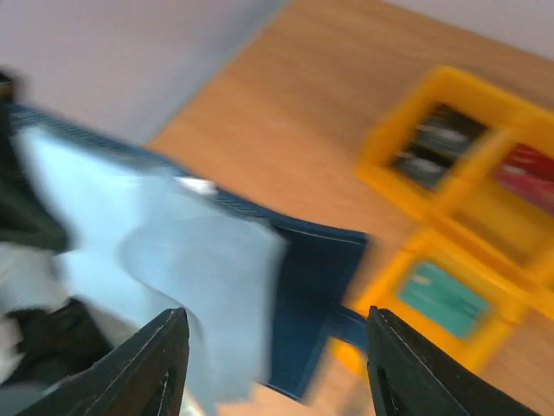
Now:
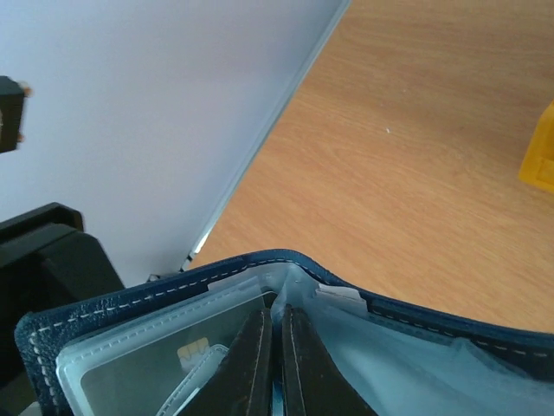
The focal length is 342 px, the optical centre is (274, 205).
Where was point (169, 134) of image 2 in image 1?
[90, 80]
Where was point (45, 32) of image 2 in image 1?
out of view
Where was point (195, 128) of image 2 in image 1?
[117, 82]
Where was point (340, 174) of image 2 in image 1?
[237, 151]
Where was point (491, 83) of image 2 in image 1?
[353, 109]
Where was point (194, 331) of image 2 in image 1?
moved
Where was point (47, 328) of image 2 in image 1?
moved
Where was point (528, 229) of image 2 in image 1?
[351, 210]
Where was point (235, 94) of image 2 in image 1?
[161, 63]
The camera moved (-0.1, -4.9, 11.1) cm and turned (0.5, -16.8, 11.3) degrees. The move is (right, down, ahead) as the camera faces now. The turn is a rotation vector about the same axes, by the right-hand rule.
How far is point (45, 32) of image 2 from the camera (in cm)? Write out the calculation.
Match in image 1: out of view, so can't triangulate
Depth by eye ≈ 41.1 cm
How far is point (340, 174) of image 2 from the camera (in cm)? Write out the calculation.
Match in image 1: (237, 151)
Lens distortion: small
With the camera's turn undone = (237, 151) rotated by (-0.5, 16.8, -11.3) degrees = (328, 152)
Disparity in y = 152 − 174 = -22 px
Pixels from centre = 152 − 205 = -53 px
Depth = (focal length × move down − pixels from centre × move ahead) ÷ disparity = (342 × (-4.9) − (-53) × 11.1) ÷ (-22) = (-1675.8 − (-588.3)) ÷ (-22) = -1087.5 ÷ (-22) = 49.4 cm
